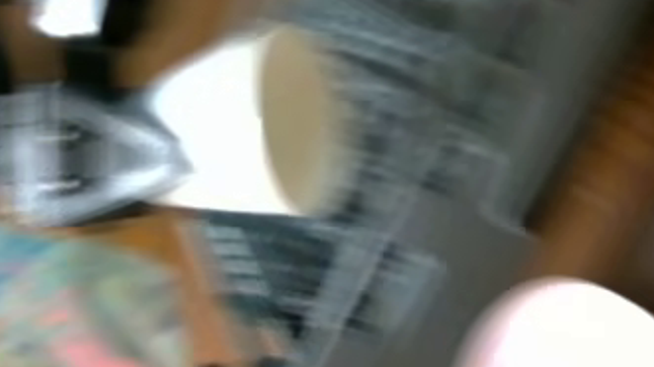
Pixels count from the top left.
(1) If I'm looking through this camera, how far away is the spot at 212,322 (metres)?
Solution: 0.746m
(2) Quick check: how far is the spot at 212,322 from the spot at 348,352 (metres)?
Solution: 0.409m
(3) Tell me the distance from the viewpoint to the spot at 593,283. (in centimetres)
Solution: 33.7cm
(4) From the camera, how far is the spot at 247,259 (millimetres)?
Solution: 578mm
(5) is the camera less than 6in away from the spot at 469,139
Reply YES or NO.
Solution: NO
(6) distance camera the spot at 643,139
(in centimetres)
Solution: 34.4cm
